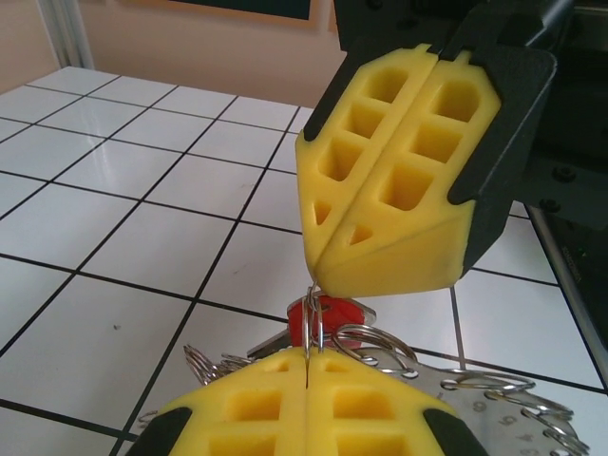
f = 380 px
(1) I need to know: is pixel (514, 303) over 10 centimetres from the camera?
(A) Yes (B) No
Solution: (A) Yes
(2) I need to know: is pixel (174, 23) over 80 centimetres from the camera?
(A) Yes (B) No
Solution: (B) No
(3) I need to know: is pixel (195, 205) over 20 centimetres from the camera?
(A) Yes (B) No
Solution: (A) Yes
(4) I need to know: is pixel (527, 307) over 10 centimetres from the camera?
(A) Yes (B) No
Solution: (A) Yes
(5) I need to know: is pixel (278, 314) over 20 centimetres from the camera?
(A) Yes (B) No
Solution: (A) Yes
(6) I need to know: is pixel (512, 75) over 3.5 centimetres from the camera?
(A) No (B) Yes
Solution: (B) Yes
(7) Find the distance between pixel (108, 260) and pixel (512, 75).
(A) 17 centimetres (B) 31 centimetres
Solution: (B) 31 centimetres
